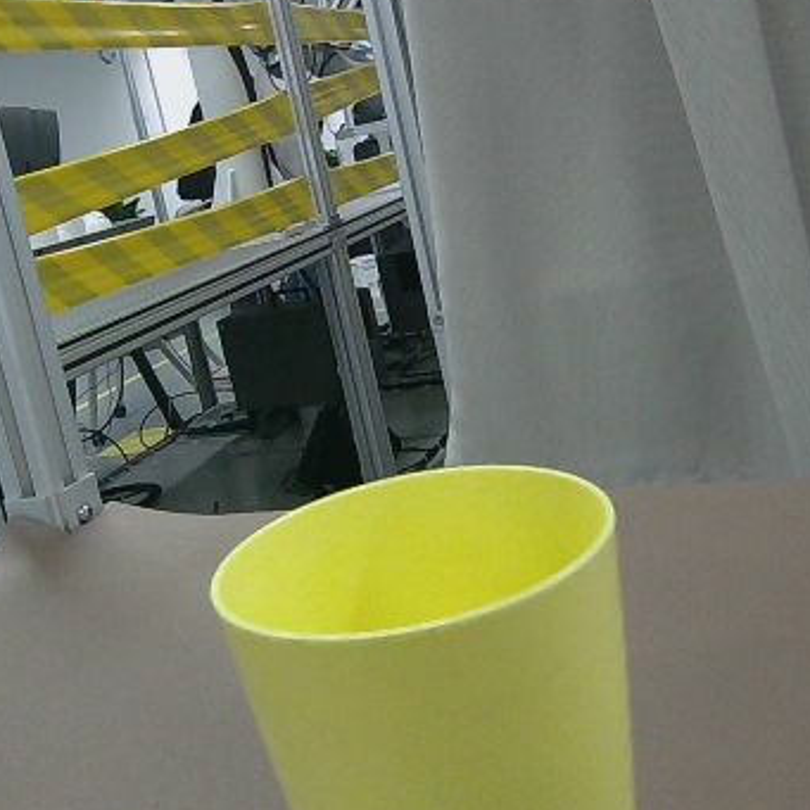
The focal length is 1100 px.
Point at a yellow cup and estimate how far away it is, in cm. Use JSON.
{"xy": [395, 642], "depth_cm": 18.0}
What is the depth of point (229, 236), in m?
1.94
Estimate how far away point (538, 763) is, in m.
0.19
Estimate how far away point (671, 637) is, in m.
0.33
